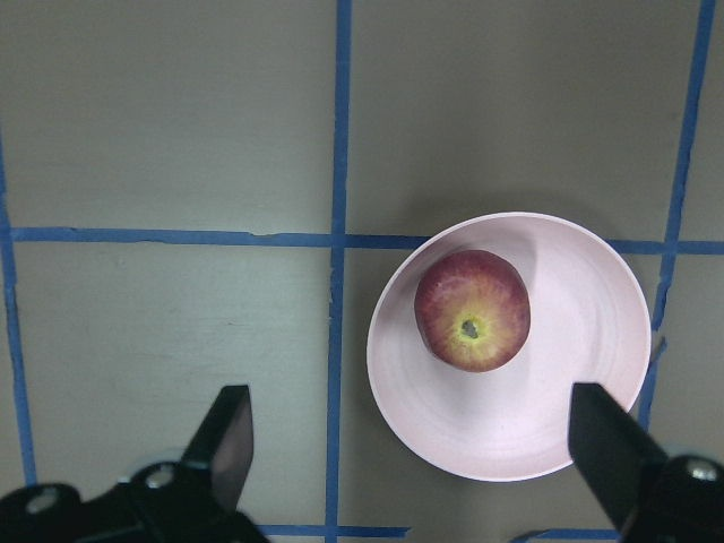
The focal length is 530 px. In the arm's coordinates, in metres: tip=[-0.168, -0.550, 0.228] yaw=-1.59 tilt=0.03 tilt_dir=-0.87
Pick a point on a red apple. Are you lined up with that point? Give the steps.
Red apple: pixel (473, 312)
Spot straight below the gripper: (387, 264)
Error right in the picture ≈ 0.049 m
Error up in the picture ≈ -0.018 m
Picture right, in the arm's axes = (cos(yaw), sin(yaw)) = (cos(-1.59), sin(-1.59)) = (-0.019, -1.000)
Picture up, in the arm's axes = (-sin(yaw), cos(yaw)) = (1.000, -0.019)
Move = error right × picture right + error up × picture up = 0.049 × (-0.019, -1.000) + (-0.018) × (1.000, -0.019) = (-0.019, -0.049) m
New position = tip + move = (-0.168, -0.550) + (-0.019, -0.049) = (-0.187, -0.599) m
Length of the move = √((-0.019)² + (-0.049)²) = 0.053 m
Lined up (within 0.02 m)? 0.053 ≥ 0.02, so no
